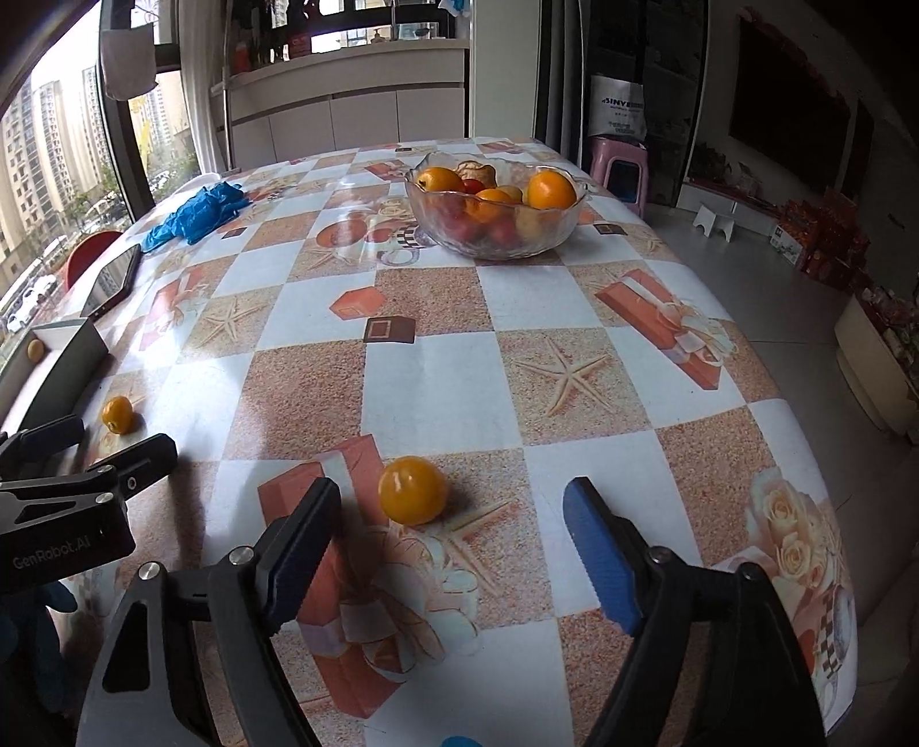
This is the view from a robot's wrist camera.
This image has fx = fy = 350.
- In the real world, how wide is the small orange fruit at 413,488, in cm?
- 2.2 cm
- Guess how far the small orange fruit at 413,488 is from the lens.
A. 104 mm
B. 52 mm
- A
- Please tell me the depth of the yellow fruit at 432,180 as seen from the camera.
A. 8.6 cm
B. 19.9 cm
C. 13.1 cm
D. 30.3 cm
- B
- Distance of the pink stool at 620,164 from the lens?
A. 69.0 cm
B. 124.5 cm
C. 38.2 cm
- B
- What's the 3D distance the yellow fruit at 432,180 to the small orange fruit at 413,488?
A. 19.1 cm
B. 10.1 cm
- A
